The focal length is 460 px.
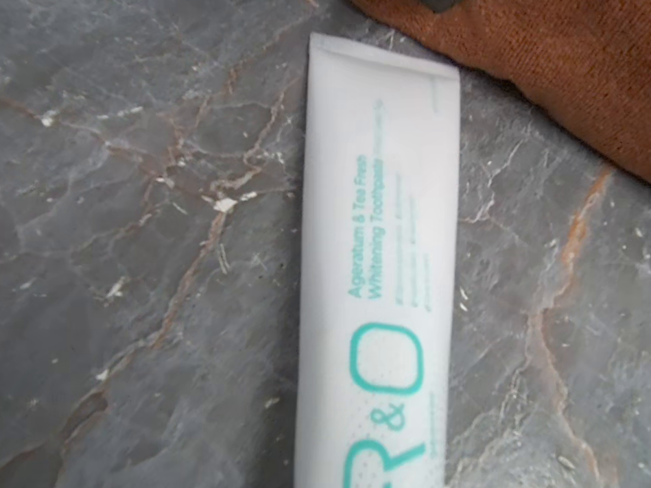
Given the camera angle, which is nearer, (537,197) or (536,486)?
(536,486)

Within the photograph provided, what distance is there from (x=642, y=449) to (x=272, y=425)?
0.10 meters

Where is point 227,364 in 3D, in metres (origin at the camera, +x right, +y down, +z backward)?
(-0.023, 0.027, -0.108)

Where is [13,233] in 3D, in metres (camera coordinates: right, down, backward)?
(-0.072, -0.001, -0.113)

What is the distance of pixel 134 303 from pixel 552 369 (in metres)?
0.11

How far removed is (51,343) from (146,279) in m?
0.02

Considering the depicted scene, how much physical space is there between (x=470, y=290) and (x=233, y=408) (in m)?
0.07

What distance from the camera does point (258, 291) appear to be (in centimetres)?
11.6

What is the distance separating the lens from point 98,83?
13.3 centimetres

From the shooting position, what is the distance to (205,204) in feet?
0.41

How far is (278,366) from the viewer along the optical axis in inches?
4.32

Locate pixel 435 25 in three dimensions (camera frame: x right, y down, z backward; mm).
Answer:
(36, -64, -152)

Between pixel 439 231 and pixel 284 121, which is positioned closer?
pixel 439 231

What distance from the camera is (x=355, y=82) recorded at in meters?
0.14

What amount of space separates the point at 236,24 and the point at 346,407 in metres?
0.12

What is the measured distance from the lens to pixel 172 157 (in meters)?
0.13

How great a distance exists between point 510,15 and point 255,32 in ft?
0.25

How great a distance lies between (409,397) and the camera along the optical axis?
86 millimetres

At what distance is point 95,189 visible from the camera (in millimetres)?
120

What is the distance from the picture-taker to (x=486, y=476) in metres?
0.11
